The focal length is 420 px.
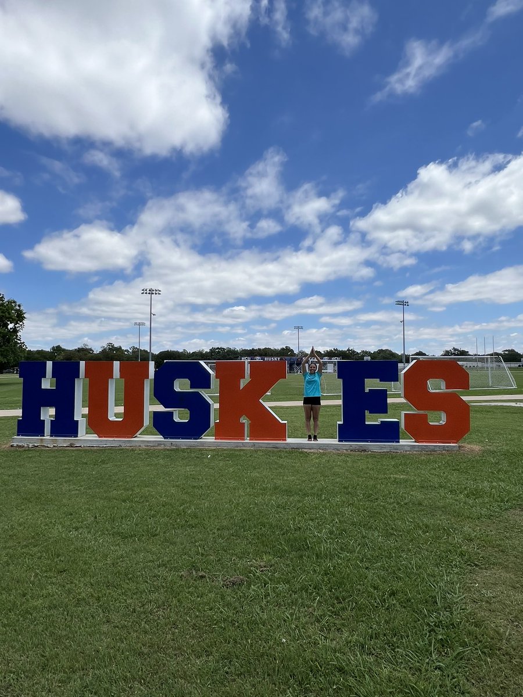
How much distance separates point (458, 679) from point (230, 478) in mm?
4485

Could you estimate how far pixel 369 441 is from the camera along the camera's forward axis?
9.03 meters

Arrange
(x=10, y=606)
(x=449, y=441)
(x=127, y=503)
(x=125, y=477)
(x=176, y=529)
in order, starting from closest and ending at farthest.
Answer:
(x=10, y=606) → (x=176, y=529) → (x=127, y=503) → (x=125, y=477) → (x=449, y=441)

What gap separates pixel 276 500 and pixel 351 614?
246 cm

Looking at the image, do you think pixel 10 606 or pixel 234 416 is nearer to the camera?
pixel 10 606

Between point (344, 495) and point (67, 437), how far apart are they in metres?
7.03

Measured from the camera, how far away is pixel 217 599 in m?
3.29

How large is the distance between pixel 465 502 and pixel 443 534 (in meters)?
1.22

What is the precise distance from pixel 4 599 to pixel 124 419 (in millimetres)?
6671

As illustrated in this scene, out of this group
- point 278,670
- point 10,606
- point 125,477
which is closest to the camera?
point 278,670

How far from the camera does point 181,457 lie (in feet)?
27.5

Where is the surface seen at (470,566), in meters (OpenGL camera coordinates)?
(1.87, -1.94, -3.79)

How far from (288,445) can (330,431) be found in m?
2.14

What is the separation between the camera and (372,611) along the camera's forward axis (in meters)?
3.11

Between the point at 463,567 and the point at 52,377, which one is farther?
the point at 52,377

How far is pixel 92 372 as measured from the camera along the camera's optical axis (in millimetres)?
9914

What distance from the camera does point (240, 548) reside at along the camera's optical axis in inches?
163

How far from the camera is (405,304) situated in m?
67.5

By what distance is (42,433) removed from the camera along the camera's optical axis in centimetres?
998

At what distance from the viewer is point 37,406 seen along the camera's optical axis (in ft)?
33.1

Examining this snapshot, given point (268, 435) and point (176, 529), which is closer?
point (176, 529)

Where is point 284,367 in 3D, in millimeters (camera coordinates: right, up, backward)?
(507, -430, -9367)

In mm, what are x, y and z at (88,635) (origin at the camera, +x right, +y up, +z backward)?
(-1180, -1958, -2898)
